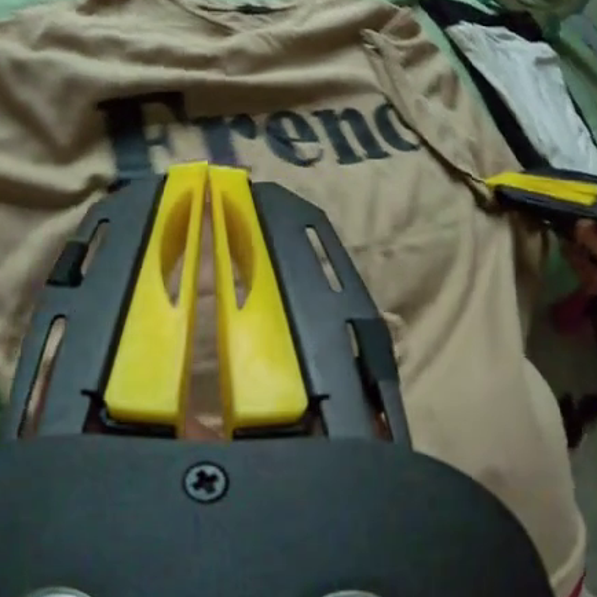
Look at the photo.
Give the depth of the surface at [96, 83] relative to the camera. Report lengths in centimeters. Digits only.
23.8
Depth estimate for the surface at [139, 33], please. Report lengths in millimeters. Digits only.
272
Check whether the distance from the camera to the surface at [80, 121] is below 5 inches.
No
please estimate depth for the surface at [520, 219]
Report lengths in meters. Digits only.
0.386
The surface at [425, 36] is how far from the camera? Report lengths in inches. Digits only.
16.2
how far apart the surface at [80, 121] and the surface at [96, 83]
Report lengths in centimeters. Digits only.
3.8
